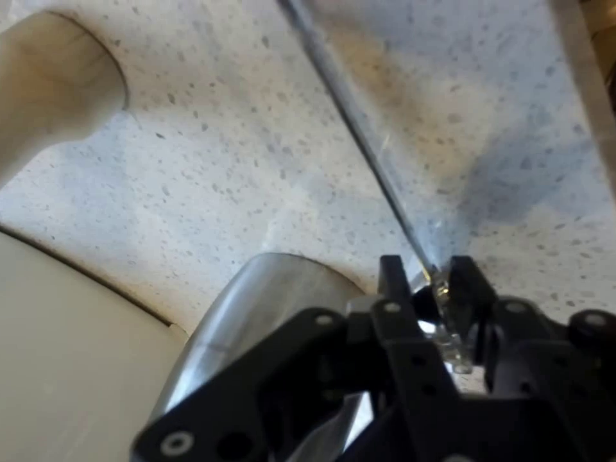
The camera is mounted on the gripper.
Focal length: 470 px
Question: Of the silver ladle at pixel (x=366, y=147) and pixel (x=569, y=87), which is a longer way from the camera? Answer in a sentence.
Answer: The silver ladle at pixel (x=366, y=147) sits farther back.

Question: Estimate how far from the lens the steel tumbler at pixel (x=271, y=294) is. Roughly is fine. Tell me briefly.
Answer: Somewhere near 213 millimetres.

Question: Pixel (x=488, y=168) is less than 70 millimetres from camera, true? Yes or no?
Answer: No.

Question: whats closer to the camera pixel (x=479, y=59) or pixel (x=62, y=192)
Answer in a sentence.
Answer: Pixel (x=479, y=59) is the nearer one.

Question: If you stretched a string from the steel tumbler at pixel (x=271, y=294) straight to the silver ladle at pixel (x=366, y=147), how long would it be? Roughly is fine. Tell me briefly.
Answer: Best guess: 89 millimetres.

